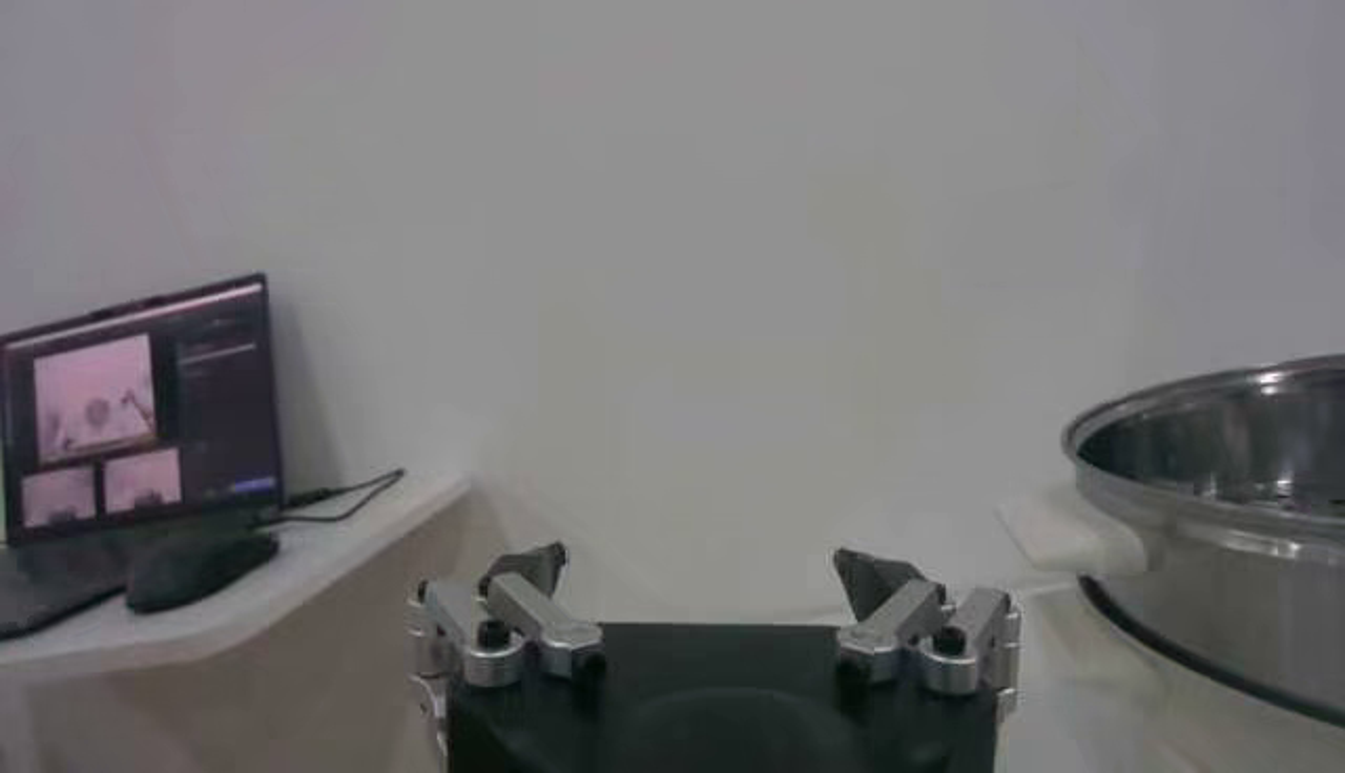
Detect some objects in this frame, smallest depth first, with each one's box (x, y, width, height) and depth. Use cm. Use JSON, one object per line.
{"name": "stainless steel pot", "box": [1063, 357, 282, 368], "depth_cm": 40.6}
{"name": "black computer mouse", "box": [126, 531, 151, 82], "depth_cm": 45.4}
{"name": "black laptop", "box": [0, 275, 284, 364], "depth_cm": 72.6}

